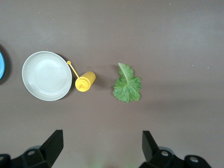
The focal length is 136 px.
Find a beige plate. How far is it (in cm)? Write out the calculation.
Pixel: (47, 76)
Edges: (22, 76), (71, 76)
Size in pixels = 71 − 22 = 49 px
True size ≈ 19.7 cm
Distance = focal length × true size / size in pixels = 136 × 19.7 / 49 = 54.7 cm
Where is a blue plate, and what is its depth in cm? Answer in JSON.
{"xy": [1, 66], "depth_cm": 53.1}
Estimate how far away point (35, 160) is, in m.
0.097
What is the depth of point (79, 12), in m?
0.501
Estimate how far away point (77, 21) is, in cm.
50.7
